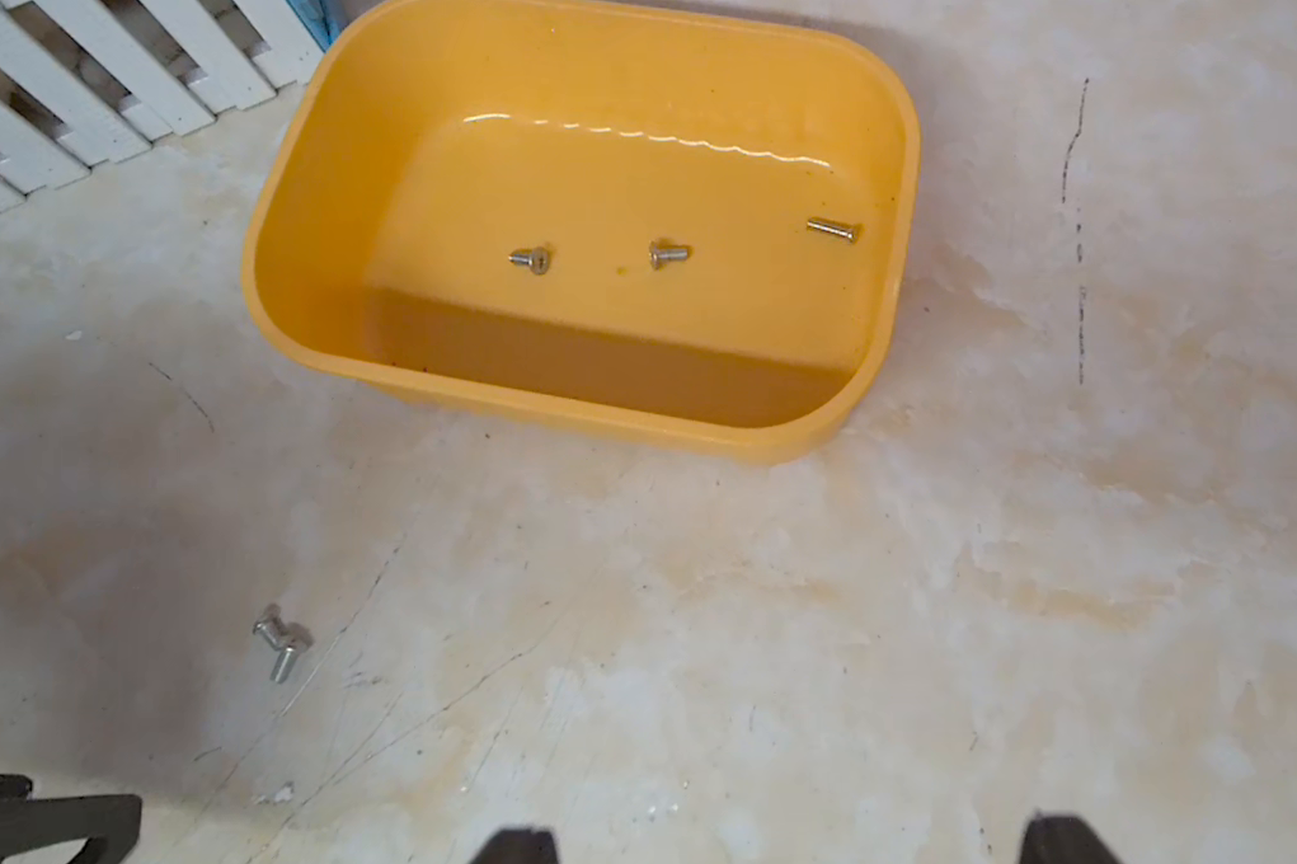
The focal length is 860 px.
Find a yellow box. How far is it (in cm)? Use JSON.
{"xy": [502, 122], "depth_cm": 40.7}
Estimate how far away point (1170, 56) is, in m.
0.42
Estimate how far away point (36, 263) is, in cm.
40.5
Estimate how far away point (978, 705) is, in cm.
32.1
